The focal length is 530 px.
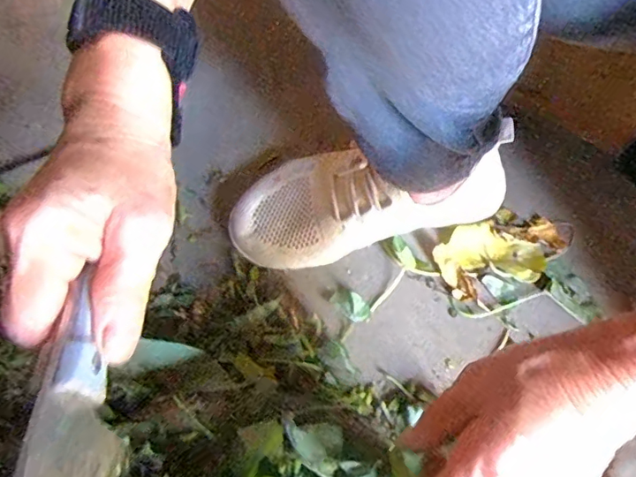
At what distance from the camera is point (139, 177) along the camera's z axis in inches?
9.06

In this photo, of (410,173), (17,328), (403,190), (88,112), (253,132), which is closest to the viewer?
(17,328)

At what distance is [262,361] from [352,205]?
0.457ft

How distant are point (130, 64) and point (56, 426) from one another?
0.519 feet

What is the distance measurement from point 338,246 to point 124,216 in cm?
23.4

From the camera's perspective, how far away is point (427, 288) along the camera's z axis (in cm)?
45.1

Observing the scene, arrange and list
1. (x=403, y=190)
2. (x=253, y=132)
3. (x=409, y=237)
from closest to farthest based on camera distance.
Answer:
(x=403, y=190) < (x=409, y=237) < (x=253, y=132)

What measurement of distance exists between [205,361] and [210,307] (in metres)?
0.051

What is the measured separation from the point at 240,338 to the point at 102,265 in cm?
20.5

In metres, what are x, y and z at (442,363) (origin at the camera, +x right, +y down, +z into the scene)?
(0.100, 0.100, 0.423)

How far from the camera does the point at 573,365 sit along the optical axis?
0.239 m

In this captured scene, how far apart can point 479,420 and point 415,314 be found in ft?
0.632

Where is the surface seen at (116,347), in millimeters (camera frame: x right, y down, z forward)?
(-84, 46, 220)

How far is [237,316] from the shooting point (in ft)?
1.398

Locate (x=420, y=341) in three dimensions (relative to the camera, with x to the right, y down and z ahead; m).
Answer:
(0.085, 0.085, 0.432)

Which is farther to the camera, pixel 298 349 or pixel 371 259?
pixel 371 259

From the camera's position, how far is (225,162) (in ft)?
1.607

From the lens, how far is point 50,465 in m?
0.189

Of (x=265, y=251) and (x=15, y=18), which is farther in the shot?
(x=15, y=18)

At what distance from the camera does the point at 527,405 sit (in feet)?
0.781

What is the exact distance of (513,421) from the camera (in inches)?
9.30

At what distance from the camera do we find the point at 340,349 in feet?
1.387

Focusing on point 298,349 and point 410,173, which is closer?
point 410,173
